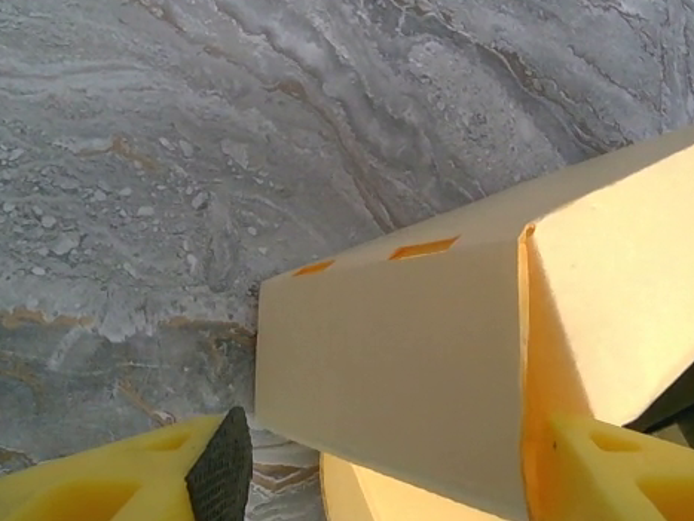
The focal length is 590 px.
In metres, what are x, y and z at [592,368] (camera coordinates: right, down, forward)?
(0.041, 0.018, 0.097)

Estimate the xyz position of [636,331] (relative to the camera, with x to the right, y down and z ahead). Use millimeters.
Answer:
(54, 13, 106)

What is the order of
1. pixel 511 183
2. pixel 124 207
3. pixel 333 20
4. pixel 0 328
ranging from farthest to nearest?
pixel 511 183 > pixel 333 20 > pixel 124 207 > pixel 0 328

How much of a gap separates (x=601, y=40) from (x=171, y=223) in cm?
25.8

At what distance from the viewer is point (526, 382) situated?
0.091 m

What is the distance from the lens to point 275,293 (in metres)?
0.167

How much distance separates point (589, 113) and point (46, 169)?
0.243 metres

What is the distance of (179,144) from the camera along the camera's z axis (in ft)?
0.584

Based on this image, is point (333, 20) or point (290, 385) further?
point (333, 20)

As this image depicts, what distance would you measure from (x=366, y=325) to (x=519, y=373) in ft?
0.139

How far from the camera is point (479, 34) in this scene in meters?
0.257

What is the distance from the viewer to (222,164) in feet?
0.601

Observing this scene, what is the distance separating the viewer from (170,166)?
0.575 ft

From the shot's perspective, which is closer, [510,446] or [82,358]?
[510,446]

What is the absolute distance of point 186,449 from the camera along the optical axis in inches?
3.12

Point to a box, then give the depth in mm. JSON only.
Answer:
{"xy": [401, 346], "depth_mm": 115}

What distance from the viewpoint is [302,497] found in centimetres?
17.1

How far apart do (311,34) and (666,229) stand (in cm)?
14.6
